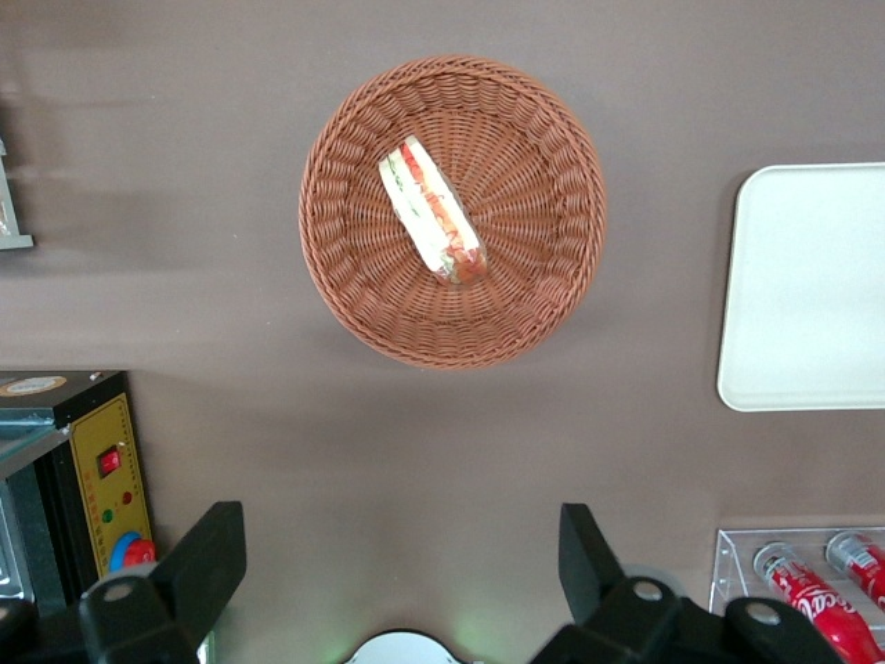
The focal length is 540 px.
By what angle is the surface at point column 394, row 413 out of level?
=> 0 deg.
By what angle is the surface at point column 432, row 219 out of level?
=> 41 deg.
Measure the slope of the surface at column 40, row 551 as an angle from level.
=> 3 deg.
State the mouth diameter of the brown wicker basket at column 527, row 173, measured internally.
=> 27 centimeters.
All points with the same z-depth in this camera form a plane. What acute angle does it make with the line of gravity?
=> 76 deg.
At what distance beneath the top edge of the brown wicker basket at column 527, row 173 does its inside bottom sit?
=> 4 centimeters.
